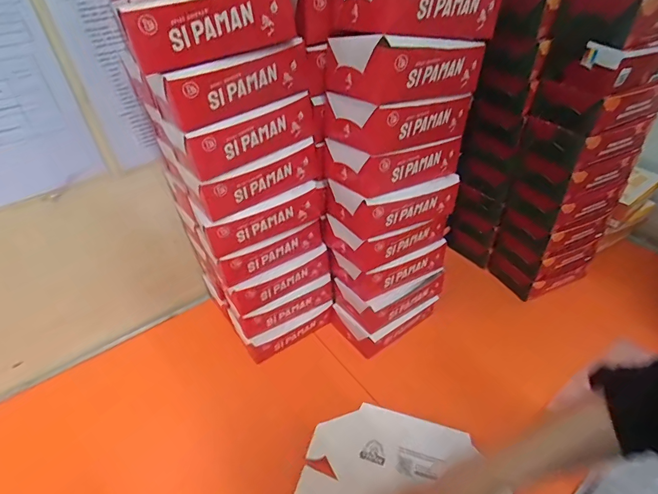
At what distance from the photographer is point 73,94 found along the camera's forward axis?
571 mm

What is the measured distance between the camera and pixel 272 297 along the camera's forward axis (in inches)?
26.81

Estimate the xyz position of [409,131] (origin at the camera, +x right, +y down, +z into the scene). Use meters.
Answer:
(0.104, -0.150, 0.513)

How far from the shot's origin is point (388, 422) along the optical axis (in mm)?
630

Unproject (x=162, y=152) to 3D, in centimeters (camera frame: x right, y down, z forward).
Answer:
(-28.3, -16.0, 67.5)

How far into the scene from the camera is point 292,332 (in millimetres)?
754

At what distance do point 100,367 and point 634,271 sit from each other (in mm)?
1281

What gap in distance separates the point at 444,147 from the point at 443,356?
1.568 feet

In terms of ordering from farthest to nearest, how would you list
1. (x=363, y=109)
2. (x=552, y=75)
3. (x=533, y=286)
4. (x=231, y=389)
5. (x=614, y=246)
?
(x=614, y=246), (x=533, y=286), (x=231, y=389), (x=552, y=75), (x=363, y=109)

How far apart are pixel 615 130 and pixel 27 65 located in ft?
2.862

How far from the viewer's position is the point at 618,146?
26.18 inches

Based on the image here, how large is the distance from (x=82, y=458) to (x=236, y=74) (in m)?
0.661

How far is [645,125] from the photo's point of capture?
0.674 m

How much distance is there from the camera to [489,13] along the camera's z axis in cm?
48.3

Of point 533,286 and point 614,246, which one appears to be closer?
point 533,286

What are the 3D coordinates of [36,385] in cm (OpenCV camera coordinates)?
(-56.9, 26.9, 77.2)

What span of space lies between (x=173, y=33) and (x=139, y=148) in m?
0.300

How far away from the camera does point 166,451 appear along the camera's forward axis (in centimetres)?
65.6

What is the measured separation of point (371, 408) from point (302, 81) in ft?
1.673

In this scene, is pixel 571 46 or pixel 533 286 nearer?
pixel 571 46

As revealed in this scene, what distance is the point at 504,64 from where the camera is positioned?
650 mm

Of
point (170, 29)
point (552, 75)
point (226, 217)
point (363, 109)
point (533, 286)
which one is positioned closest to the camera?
point (170, 29)

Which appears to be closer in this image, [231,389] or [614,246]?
[231,389]
